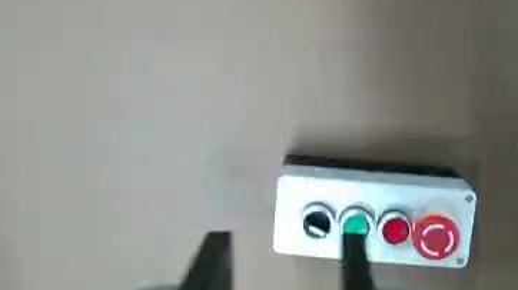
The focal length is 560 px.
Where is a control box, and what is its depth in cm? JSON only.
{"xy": [411, 213], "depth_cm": 47.5}
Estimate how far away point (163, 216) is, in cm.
54.6
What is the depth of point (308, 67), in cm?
52.5
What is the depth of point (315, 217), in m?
0.469
